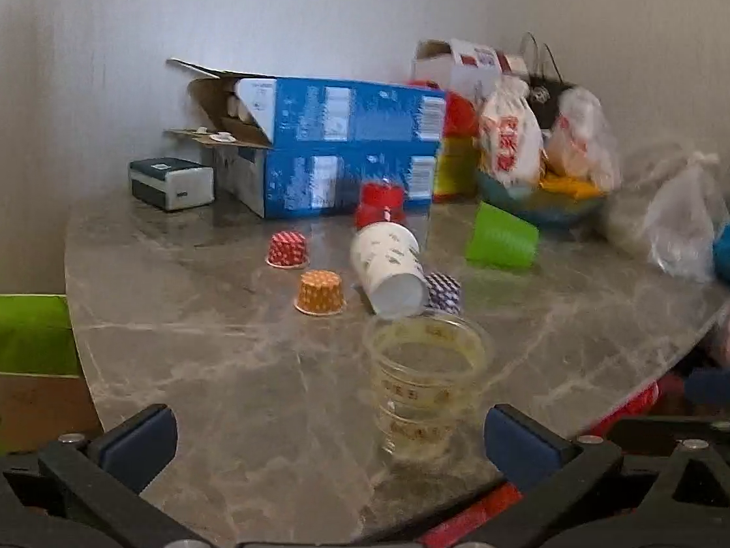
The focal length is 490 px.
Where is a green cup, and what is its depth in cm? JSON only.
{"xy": [501, 239], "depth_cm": 55.6}
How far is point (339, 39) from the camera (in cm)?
88.9
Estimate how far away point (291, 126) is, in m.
0.64
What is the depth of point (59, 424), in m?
0.50
